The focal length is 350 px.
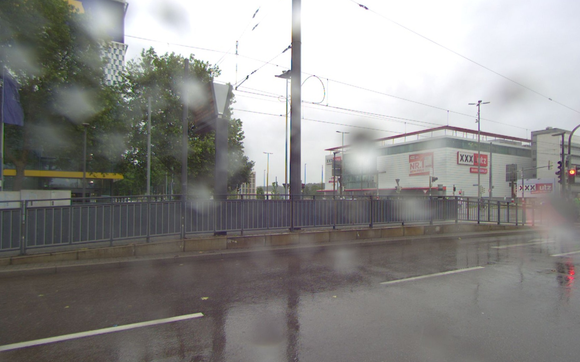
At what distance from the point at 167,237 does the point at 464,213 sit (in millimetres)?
10951

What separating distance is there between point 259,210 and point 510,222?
11.7m

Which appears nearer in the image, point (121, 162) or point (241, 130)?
point (121, 162)

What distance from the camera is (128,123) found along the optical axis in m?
35.5

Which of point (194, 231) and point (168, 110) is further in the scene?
point (168, 110)

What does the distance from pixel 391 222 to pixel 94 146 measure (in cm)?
2784

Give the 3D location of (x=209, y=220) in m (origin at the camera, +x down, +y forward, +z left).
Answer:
(0.87, 8.05, 1.86)

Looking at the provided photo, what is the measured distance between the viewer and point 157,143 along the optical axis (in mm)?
37362

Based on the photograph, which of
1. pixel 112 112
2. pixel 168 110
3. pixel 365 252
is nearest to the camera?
pixel 365 252

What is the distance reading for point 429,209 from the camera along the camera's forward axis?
483 inches

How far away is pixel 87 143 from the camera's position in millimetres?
30517

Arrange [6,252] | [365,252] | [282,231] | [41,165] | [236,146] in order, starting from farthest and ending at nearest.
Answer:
[41,165] > [236,146] > [365,252] > [282,231] > [6,252]

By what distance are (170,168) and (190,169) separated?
8478 mm

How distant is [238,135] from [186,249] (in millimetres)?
35055

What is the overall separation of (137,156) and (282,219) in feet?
96.4

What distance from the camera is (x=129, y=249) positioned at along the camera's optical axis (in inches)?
276

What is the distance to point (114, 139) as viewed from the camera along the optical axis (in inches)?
1249

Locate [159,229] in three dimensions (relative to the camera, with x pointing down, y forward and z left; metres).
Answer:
(0.99, 7.47, 2.79)

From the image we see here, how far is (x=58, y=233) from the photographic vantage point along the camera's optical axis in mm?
6487

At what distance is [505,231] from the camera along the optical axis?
43.8ft

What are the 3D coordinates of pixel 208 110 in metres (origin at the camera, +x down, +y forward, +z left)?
(-1.68, 8.77, 2.01)

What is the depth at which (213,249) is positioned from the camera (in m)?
7.79

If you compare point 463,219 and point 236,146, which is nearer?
point 463,219
